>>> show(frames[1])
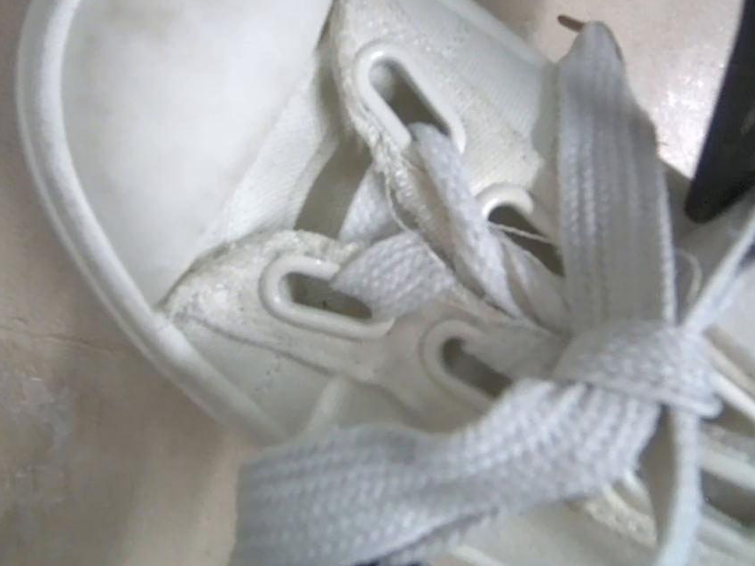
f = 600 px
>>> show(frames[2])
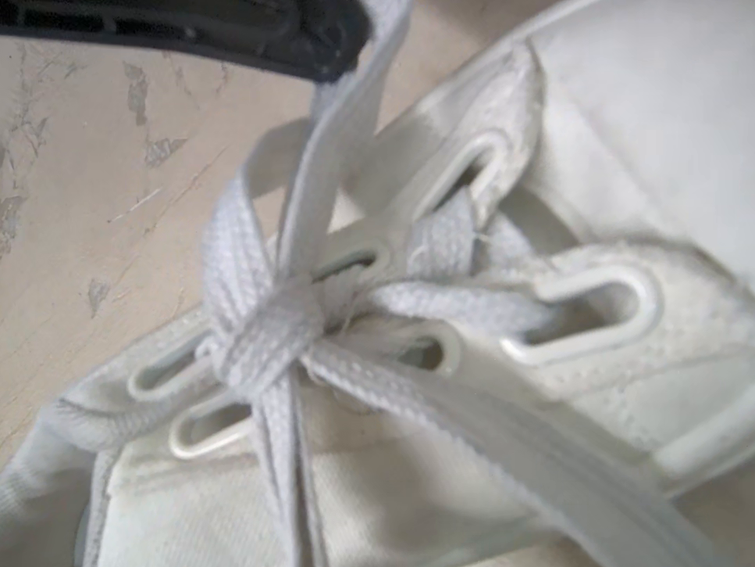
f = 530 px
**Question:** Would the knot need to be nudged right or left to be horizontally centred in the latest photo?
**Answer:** right

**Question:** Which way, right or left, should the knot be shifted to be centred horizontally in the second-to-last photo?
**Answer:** left

